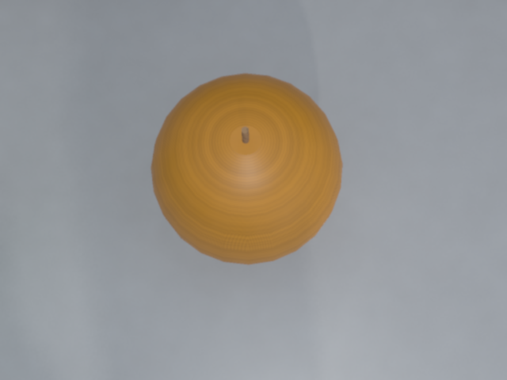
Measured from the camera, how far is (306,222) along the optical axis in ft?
0.748

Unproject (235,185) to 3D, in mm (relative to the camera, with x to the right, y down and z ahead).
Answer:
(-6, -2, 215)

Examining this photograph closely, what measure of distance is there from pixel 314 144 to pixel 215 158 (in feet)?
0.122

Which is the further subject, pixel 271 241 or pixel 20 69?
pixel 20 69

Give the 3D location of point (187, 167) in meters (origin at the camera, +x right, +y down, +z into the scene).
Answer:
(-0.024, -0.008, 0.220)

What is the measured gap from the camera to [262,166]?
215 millimetres

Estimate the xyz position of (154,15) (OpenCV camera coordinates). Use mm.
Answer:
(-50, -88, 309)

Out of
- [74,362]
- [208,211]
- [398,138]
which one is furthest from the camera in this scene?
[398,138]

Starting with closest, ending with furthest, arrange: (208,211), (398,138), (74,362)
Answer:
(208,211) → (74,362) → (398,138)

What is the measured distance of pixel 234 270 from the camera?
0.905 ft

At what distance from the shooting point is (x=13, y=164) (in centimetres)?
28.9

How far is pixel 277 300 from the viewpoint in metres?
0.272

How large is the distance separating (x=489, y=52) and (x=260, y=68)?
0.114 meters

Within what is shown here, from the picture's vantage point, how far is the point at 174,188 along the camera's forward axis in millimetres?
224

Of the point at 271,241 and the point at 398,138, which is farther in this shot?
the point at 398,138

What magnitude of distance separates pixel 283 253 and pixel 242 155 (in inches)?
1.83

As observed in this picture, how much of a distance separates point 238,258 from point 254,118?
0.179ft

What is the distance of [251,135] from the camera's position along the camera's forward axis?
21.7 cm

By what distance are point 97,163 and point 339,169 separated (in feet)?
0.389

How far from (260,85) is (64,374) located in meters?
0.150

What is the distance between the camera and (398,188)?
28.5 centimetres

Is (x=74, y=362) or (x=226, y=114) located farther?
(x=74, y=362)

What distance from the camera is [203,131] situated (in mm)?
220
